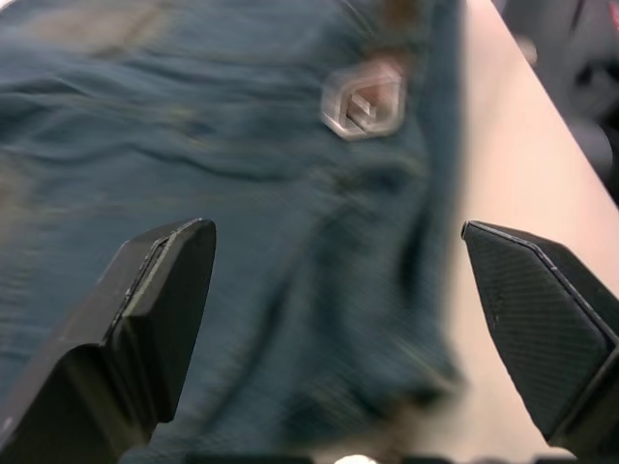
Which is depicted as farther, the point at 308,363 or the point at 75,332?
the point at 308,363

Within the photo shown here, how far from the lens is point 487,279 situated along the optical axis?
0.09 m

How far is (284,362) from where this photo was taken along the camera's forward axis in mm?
148

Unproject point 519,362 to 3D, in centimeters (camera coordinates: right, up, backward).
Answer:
(4.4, -2.7, -7.7)

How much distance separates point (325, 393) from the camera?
5.59 inches

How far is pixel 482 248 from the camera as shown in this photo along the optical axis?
0.09 metres

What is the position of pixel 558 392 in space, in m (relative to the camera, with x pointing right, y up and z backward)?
(0.044, -0.028, -0.065)

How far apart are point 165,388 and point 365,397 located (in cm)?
9.4

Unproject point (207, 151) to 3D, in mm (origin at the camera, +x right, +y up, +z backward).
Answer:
(-64, 51, -247)

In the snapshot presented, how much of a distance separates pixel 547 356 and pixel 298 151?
0.18 m

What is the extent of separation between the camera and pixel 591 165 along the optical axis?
0.24 metres

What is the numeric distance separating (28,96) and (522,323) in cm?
36.8

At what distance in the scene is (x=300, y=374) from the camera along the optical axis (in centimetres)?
14.5

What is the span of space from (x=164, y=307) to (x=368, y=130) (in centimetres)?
18.9

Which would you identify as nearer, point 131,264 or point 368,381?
point 131,264

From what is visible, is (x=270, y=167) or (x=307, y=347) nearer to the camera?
(x=307, y=347)

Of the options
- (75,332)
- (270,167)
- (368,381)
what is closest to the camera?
(75,332)

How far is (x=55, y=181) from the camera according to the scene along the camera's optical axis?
259mm

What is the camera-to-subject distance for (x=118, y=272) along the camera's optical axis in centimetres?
6.6

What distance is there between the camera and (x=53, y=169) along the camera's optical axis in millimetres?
264

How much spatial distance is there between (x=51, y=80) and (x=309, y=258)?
28.9cm

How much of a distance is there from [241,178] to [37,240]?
13.0 cm

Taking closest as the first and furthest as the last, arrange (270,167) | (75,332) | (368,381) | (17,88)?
(75,332)
(368,381)
(270,167)
(17,88)
